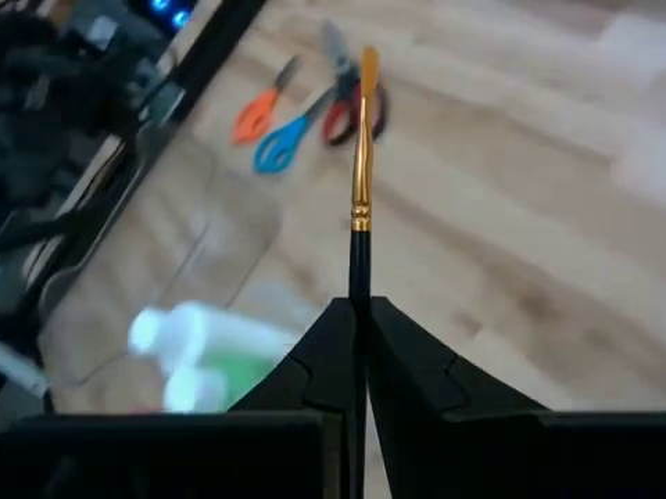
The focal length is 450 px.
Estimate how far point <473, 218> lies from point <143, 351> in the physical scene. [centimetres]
25.5 cm or so.
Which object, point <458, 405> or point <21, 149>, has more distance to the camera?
Looks like point <21, 149>.
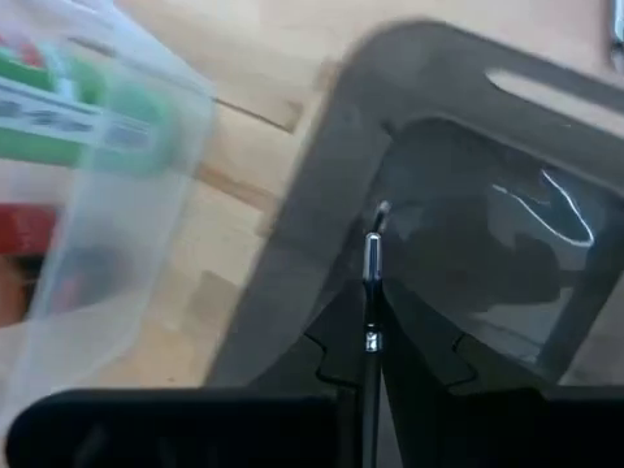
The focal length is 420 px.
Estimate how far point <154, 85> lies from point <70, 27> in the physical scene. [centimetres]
7.0 cm or so.
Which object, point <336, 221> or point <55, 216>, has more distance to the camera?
Looks like point <55, 216>.
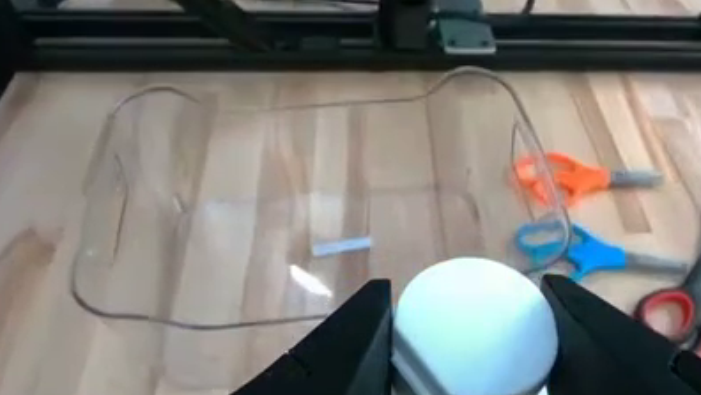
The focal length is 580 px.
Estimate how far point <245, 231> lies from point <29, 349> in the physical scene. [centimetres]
15.2 cm or so.
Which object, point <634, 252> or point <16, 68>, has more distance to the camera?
Looks like point <16, 68>.
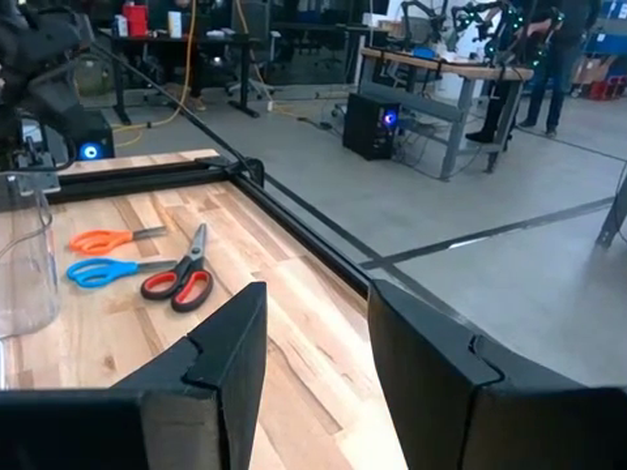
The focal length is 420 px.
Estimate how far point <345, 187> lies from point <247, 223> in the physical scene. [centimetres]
252.3 cm or so.
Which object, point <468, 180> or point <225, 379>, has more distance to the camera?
Looks like point <468, 180>.
